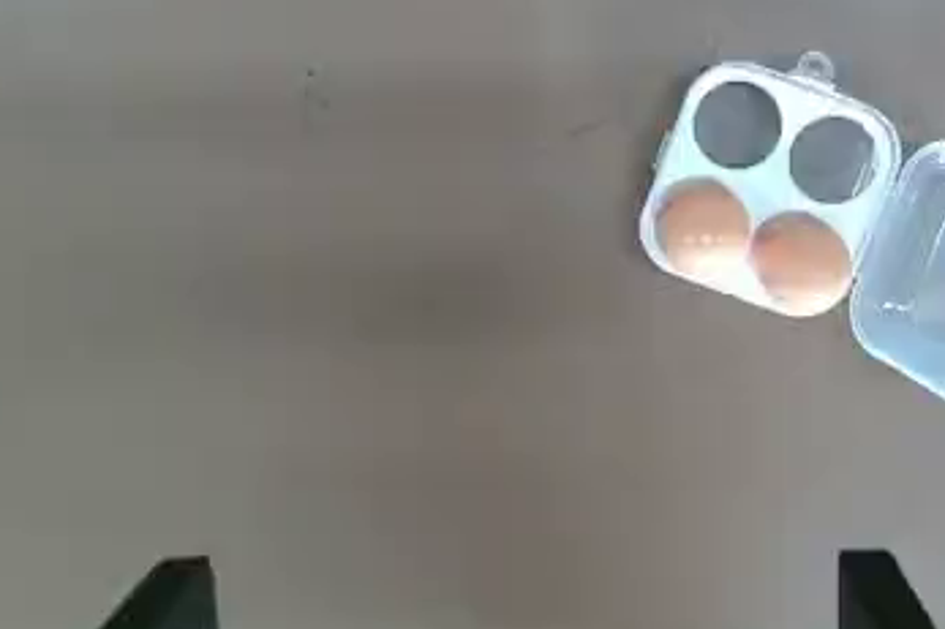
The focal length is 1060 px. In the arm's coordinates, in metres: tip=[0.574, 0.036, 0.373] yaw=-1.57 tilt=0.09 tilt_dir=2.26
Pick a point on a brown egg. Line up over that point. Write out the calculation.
Brown egg: pixel (799, 254)
Spot straight below the gripper: (632, 171)
Error right in the image ≈ 0.074 m
Error up in the image ≈ -0.026 m
Image right, in the arm's axes = (cos(yaw), sin(yaw)) = (cos(-1.57), sin(-1.57)) = (0.001, -1.000)
Image up, in the arm's axes = (-sin(yaw), cos(yaw)) = (1.000, 0.001)
Move = error right × image right + error up × image up = 0.074 × (0.001, -1.000) + (-0.026) × (1.000, 0.001) = (-0.026, -0.074) m
Target = tip + move = (0.574, 0.036) + (-0.026, -0.074) = (0.548, -0.038) m
Length of the move = √((-0.026)² + (-0.074)²) = 0.078 m
Lined up before moving (within 0.02 m)? 0.078 ≥ 0.02, so no
